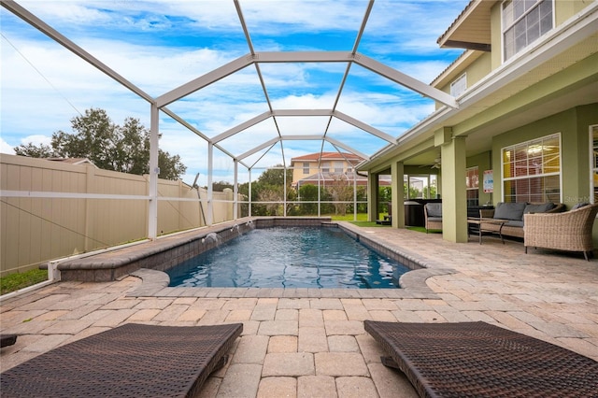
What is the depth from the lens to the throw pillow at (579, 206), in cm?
484.4
